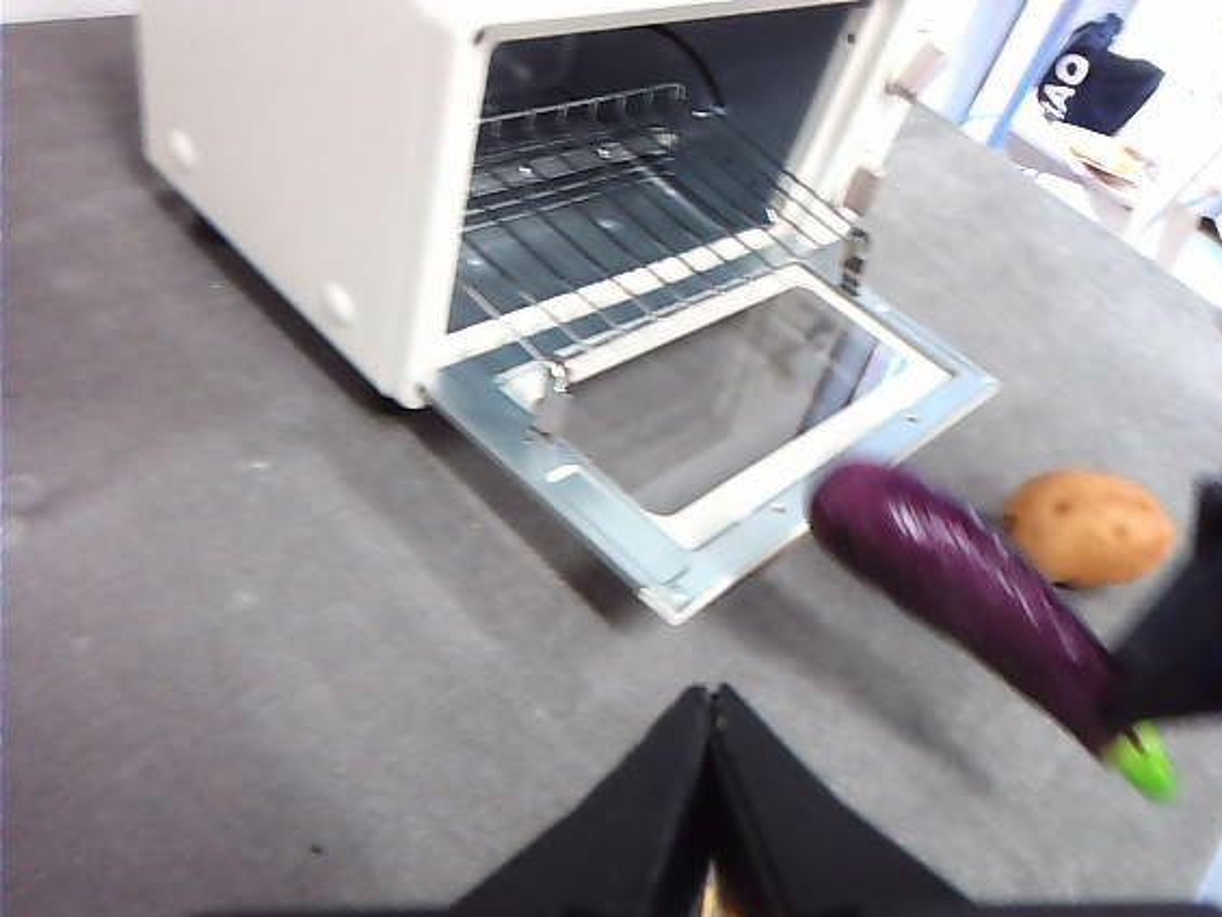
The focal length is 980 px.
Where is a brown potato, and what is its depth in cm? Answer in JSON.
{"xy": [1091, 528], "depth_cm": 50.3}
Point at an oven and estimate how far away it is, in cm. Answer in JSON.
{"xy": [280, 152], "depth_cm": 40.4}
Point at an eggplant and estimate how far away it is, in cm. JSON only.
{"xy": [974, 585], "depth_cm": 34.8}
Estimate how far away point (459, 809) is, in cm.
35.3
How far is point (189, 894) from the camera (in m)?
0.307
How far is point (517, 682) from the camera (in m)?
0.394
